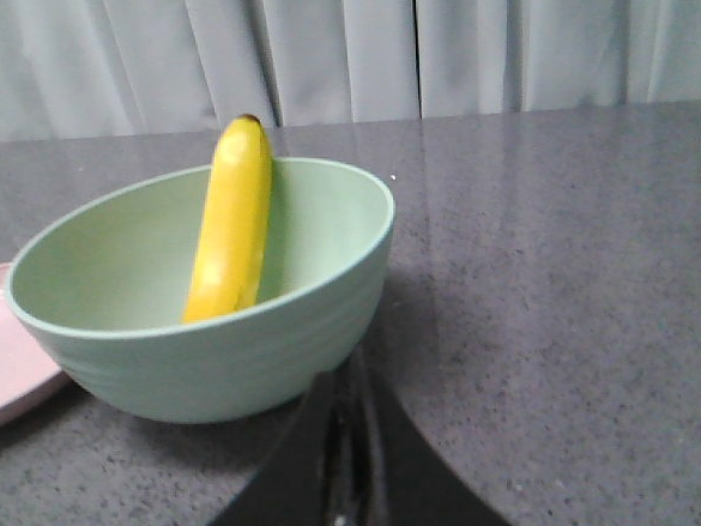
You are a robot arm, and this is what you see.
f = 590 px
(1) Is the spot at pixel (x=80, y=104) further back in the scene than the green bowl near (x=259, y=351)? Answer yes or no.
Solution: Yes.
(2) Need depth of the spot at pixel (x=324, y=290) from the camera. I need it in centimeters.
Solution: 24.6 centimeters.
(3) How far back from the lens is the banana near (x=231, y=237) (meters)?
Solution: 0.346 meters.
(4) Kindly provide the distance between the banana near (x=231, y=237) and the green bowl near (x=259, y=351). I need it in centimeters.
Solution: 11.8 centimeters.
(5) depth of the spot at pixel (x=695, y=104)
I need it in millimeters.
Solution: 674 millimeters.
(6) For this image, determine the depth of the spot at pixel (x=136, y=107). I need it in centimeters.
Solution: 84.0 centimeters.
